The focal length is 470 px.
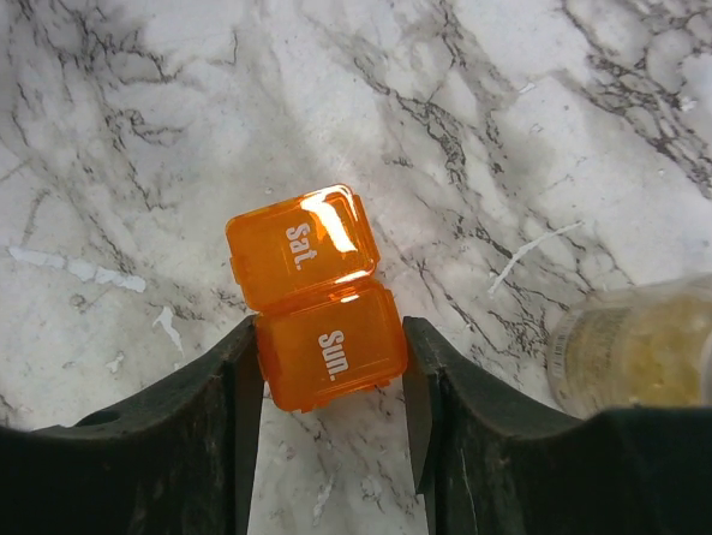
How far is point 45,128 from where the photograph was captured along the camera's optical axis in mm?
200

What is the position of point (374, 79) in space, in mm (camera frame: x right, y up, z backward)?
(7, 75, -188)

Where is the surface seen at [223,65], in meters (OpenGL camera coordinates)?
(-0.055, 0.084, -0.195)

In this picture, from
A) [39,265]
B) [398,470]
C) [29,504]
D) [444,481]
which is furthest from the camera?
[39,265]

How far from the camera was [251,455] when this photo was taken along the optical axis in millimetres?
117

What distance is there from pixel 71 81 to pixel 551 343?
22.2 centimetres

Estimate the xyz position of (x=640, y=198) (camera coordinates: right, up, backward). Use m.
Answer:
(0.104, 0.025, -0.172)

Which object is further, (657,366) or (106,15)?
(106,15)

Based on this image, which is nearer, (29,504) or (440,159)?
(29,504)

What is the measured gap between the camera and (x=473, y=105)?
0.183 metres

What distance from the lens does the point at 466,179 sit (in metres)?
0.179

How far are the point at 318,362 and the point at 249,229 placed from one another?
42 millimetres

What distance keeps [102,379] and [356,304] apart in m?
0.117

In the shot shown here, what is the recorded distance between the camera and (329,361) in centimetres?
12.7

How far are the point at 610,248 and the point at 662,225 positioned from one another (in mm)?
20

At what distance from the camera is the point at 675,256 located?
168 mm

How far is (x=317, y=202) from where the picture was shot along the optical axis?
0.437 ft

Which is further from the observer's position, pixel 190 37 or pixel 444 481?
pixel 190 37

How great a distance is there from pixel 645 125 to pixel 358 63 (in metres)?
0.112

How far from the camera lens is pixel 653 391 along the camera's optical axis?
10.4cm

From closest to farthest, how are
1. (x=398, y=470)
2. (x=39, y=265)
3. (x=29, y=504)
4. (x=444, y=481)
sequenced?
(x=29, y=504)
(x=444, y=481)
(x=398, y=470)
(x=39, y=265)

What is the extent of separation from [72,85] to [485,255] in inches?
7.36

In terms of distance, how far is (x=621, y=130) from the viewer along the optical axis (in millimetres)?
176
